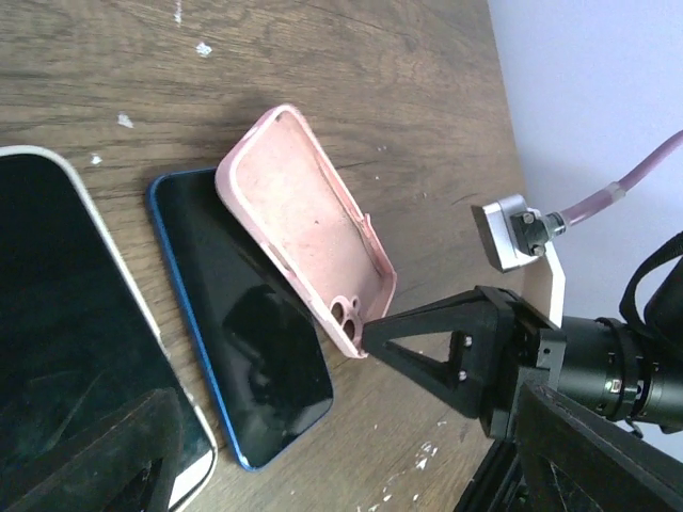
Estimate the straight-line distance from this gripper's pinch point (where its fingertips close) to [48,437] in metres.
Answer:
0.114

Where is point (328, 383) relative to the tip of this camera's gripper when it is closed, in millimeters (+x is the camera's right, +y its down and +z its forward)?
(-11, 38, 152)

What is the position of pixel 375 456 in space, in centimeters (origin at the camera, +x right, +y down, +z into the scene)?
(2.0, 13.5, 28.6)

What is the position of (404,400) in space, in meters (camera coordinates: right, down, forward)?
(0.045, 0.108, 0.319)

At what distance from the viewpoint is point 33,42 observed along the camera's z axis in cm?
15.9

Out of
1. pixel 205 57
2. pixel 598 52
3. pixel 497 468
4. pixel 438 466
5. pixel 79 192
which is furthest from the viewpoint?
pixel 598 52

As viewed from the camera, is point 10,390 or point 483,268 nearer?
point 10,390

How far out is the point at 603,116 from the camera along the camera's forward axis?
558 millimetres

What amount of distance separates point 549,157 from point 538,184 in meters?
0.041

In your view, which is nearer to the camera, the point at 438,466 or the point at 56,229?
the point at 56,229

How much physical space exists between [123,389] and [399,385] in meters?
0.207

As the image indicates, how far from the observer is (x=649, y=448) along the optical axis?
0.063 metres

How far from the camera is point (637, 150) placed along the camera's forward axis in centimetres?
54.5

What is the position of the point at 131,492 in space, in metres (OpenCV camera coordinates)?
(-0.041, 0.045, 0.079)

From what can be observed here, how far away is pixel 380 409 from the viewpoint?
11.62 inches

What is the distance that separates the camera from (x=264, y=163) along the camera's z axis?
21.9 centimetres

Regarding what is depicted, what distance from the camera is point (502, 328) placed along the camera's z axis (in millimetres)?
227

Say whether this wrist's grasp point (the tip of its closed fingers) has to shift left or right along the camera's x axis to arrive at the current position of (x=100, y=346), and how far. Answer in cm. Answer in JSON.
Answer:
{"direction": "left", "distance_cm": 9.2}

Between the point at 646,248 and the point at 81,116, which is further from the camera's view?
the point at 646,248

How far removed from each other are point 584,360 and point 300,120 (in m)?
0.205

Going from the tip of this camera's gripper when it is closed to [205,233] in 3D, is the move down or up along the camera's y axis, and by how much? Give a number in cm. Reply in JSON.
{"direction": "up", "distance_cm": 4.7}

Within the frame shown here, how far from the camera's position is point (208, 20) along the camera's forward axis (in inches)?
8.65

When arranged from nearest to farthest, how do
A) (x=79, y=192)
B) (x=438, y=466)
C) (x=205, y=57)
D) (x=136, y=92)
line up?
(x=79, y=192) → (x=136, y=92) → (x=205, y=57) → (x=438, y=466)

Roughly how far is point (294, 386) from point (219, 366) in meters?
0.049

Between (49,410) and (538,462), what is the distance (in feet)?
0.497

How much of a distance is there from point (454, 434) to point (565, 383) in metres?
0.172

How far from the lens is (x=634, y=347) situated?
8.98 inches
